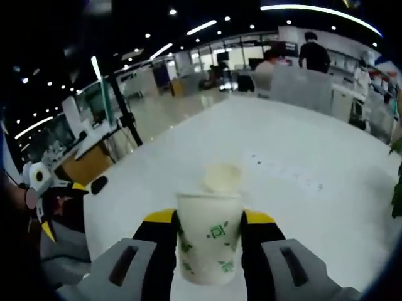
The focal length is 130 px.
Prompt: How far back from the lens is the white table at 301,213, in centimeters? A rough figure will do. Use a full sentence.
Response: The camera sees the white table at 301,213 at a depth of 22 cm.

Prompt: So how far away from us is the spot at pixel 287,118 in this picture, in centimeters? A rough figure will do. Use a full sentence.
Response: The distance between the lens and the spot at pixel 287,118 is 56 cm.

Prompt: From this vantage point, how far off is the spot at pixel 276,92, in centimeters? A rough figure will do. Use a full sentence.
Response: In this image, the depth of the spot at pixel 276,92 is roughly 78 cm.

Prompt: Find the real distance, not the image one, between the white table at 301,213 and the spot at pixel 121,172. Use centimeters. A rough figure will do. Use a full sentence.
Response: The segment joining the white table at 301,213 and the spot at pixel 121,172 has a length of 62 cm.

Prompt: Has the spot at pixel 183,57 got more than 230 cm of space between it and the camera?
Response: yes

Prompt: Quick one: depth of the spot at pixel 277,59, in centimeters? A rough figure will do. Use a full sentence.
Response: From where the picture was taken, the spot at pixel 277,59 is about 139 cm away.

